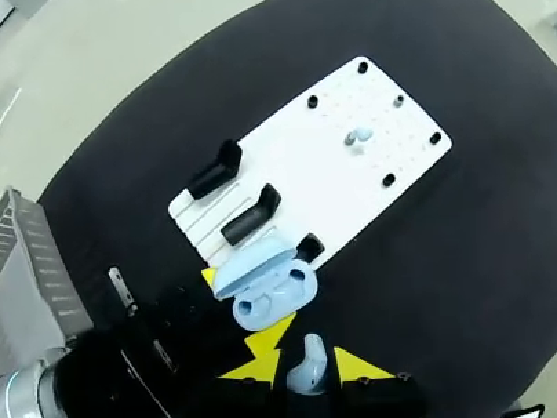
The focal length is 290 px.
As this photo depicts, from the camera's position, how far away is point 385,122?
11.97 inches

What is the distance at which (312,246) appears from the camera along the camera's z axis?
10.01 inches

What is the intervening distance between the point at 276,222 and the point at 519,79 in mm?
432

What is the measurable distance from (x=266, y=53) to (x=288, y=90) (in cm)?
7.1

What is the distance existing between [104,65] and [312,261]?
1.525 feet

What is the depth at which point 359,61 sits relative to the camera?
32.2 centimetres

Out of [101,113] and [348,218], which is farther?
[101,113]

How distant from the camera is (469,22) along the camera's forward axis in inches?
13.12

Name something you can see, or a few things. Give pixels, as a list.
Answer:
- pale blue earbud (308, 374)

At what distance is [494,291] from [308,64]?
0.36 metres

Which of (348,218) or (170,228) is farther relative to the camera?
(170,228)

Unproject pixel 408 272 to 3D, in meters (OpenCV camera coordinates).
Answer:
(0.135, 0.064, 0.277)

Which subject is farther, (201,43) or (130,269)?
(201,43)

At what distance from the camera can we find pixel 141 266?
12.19 inches

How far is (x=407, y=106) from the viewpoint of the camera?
0.30 metres

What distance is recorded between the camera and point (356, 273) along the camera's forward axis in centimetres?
28.2

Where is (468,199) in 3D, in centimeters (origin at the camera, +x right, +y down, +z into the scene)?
(21.4, -1.7, 28.4)

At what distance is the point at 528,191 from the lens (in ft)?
0.91
